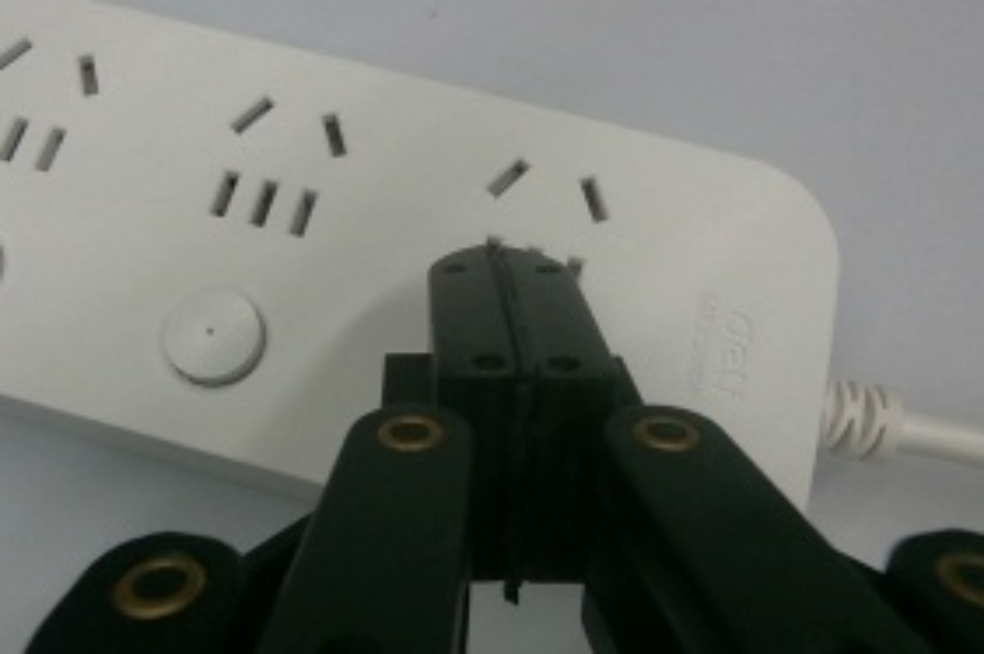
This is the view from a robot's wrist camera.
Which of the power strip or the round button seen at [215, 327] survives longer if the picture is cropped downward from its top? the round button
If the photo were a map with north at the top, would the power strip be south of the round button seen at [215, 327]? no
